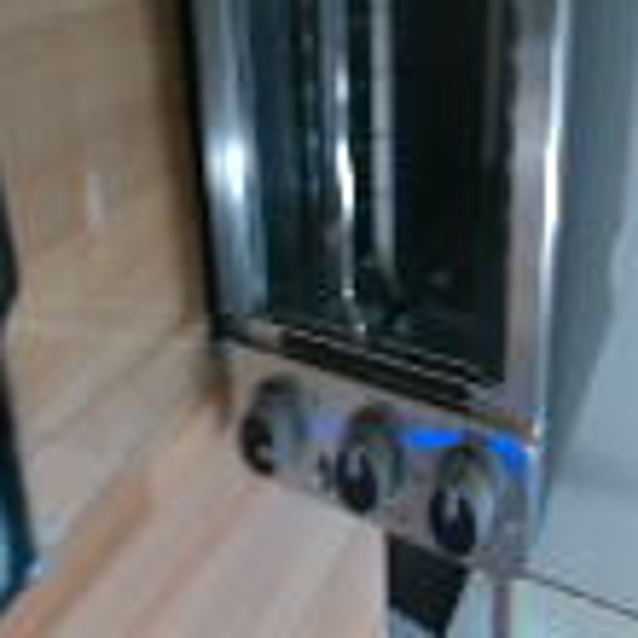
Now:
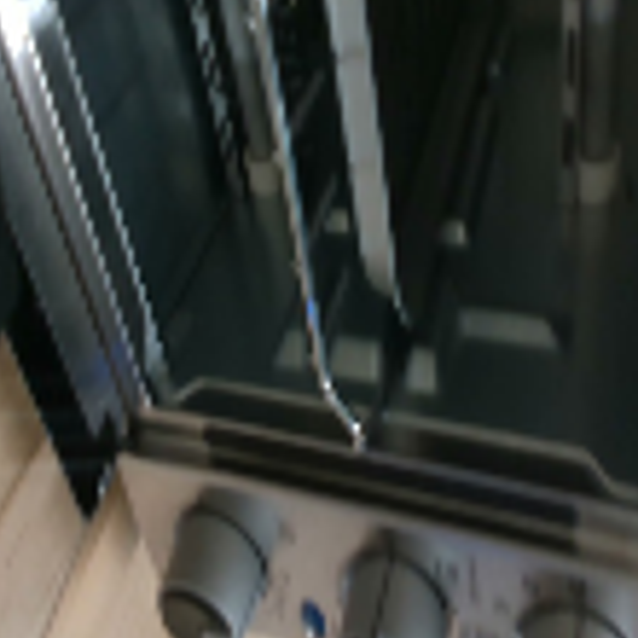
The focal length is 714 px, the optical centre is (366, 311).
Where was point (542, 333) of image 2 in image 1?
[465, 321]
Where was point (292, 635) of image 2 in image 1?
[300, 483]
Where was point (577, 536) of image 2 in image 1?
[461, 408]
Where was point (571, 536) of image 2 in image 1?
[458, 408]
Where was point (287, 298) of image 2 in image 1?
[326, 287]
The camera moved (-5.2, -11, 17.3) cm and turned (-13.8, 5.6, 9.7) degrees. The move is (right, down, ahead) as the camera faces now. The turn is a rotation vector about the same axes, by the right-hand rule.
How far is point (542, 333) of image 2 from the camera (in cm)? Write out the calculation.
In image 1: (465, 321)
Lens distortion: small
With the camera's turn undone = (465, 321) rotated by (13.8, -5.6, -9.7) degrees = (382, 136)
Disparity in y = 136 − 333 = -197 px
Pixels from centre = 136 − 311 = -175 px
Depth = (focal length × move down − pixels from centre × move ahead) ÷ disparity = (714 × (-11) − (-175) × 17.3) ÷ (-197) = (-7854 − (-3027.5)) ÷ (-197) = -4826.5 ÷ (-197) = 24.5 cm
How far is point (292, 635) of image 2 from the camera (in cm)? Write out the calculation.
In image 1: (300, 483)
Lens distortion: small, but non-square pixels can throw off triangulation
Depth by eye ≈ 27.6 cm
